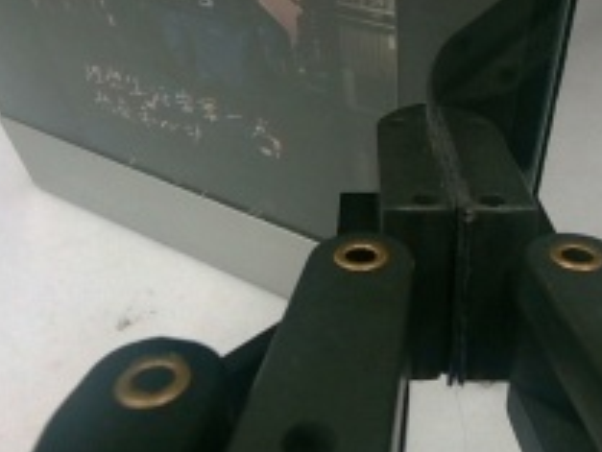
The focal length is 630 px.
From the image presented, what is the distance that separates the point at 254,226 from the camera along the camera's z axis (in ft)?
0.517

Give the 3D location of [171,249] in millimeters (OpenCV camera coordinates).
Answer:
(-37, 6, 192)

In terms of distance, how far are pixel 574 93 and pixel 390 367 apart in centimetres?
15.6

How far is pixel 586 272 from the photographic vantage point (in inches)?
2.72

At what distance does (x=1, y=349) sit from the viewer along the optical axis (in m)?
0.189

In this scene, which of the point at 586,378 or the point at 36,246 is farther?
the point at 36,246

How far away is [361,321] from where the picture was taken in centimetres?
6.6

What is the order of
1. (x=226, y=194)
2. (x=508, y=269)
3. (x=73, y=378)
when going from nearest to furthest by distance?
(x=508, y=269)
(x=226, y=194)
(x=73, y=378)

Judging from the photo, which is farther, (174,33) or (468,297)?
(174,33)

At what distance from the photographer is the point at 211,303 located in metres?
0.179

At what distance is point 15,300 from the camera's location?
0.643ft

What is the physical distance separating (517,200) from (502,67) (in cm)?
2.2

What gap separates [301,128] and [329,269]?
49 millimetres

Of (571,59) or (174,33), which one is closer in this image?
(174,33)

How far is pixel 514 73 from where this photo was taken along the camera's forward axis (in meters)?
0.088

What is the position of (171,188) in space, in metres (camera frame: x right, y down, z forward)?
(-0.033, -0.010, 0.171)

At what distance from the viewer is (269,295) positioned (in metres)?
0.176

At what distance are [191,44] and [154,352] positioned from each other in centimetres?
7.0

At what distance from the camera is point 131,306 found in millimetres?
185

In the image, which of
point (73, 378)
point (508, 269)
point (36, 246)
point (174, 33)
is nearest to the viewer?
point (508, 269)

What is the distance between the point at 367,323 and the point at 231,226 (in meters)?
0.103

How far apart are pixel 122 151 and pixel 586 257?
13.2cm

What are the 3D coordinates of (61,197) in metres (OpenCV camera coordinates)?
(-0.075, -0.010, 0.212)
